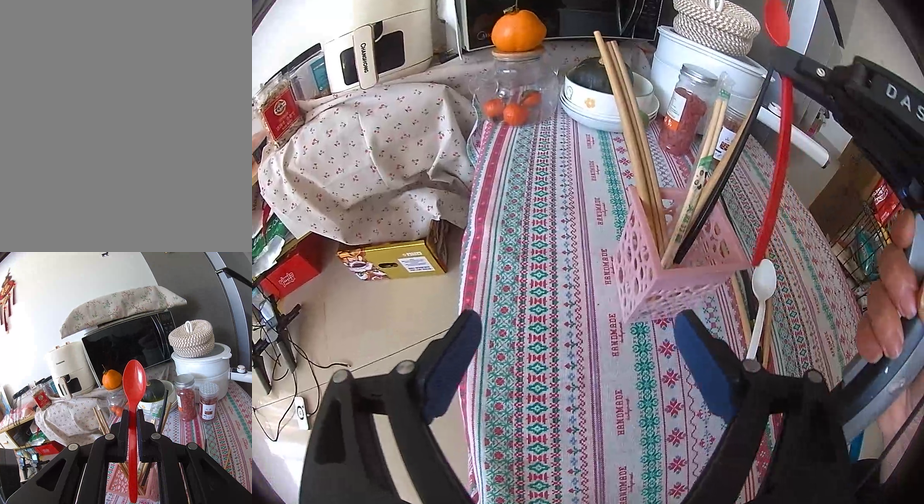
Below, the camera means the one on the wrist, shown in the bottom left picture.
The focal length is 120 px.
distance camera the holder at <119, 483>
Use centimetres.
Approximately 16 cm.
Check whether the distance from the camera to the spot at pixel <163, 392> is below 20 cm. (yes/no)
No.
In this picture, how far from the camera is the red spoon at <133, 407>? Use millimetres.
The camera is 122 mm from the red spoon at <133, 407>.
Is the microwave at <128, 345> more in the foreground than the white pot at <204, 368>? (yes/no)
No.
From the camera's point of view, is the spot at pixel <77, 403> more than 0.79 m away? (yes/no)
No.
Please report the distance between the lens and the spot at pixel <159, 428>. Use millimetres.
152 mm or so.
